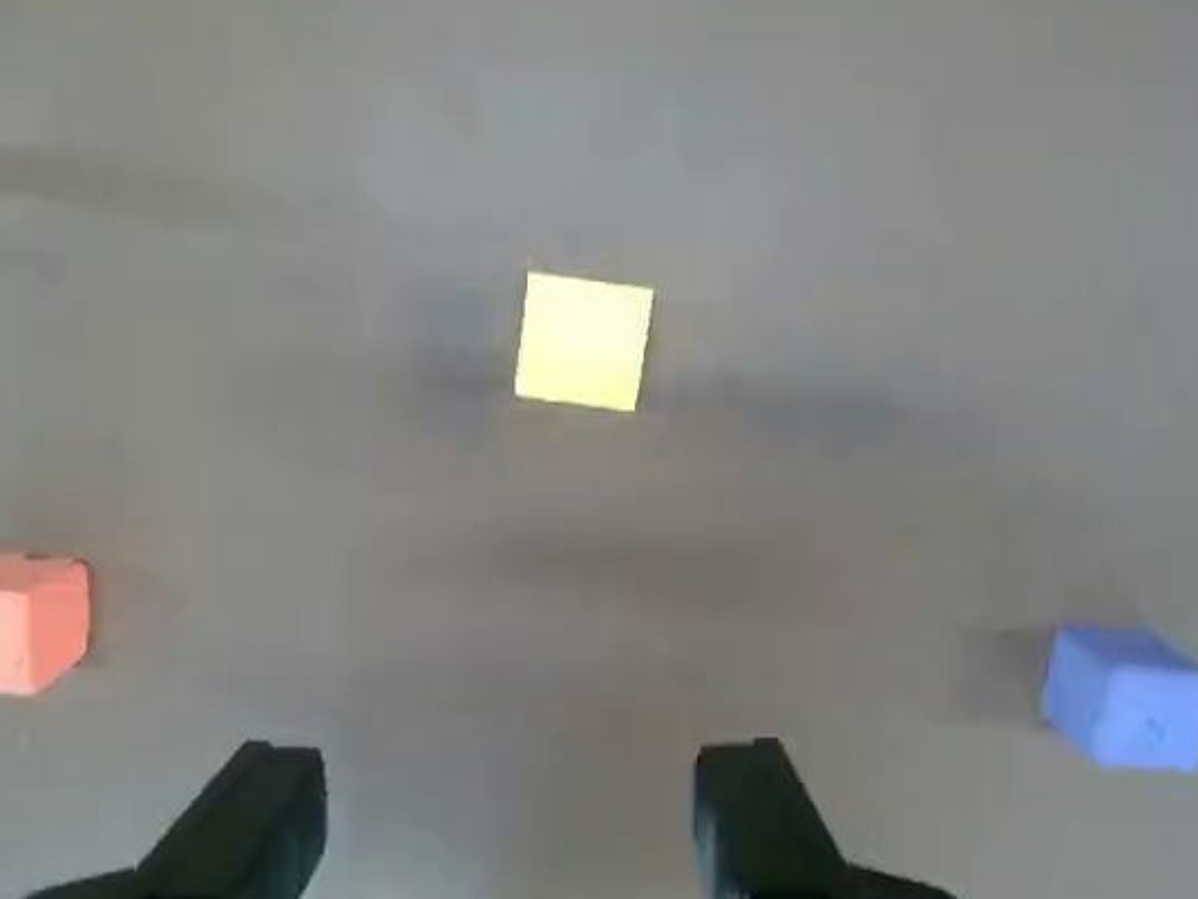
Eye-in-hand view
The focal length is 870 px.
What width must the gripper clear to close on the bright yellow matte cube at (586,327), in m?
0.061 m

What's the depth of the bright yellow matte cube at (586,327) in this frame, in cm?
42.4 cm

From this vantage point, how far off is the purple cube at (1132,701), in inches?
18.2 in

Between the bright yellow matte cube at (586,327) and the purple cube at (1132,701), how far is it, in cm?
35.6 cm

